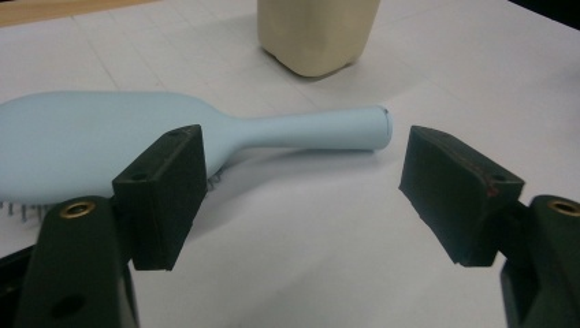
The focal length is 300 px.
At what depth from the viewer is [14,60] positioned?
0.234m

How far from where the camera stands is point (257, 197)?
0.180m

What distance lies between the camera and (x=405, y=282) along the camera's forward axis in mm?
158

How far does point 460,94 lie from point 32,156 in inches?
12.25

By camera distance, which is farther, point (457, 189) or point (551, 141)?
point (551, 141)

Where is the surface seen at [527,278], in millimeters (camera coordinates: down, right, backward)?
(26, 54, -67)

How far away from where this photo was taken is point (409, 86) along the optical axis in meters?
0.270

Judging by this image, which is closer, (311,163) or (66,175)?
(66,175)

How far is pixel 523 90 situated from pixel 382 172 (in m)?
0.203

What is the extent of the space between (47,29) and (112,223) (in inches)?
11.76

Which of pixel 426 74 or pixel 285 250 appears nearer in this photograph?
pixel 285 250

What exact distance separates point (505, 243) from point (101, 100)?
180mm

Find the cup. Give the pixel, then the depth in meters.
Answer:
(318, 32), 0.216 meters

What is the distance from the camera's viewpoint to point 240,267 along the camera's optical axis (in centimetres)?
15.3

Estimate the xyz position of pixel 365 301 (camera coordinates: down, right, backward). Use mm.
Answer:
(69, 38, -149)

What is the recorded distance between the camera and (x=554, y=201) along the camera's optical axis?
0.235 ft

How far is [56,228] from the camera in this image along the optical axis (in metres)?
0.064

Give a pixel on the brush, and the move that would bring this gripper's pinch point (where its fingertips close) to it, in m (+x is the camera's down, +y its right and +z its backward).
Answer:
(137, 134), offset (-0.010, -0.081, -0.040)

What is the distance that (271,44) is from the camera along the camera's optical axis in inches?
10.02
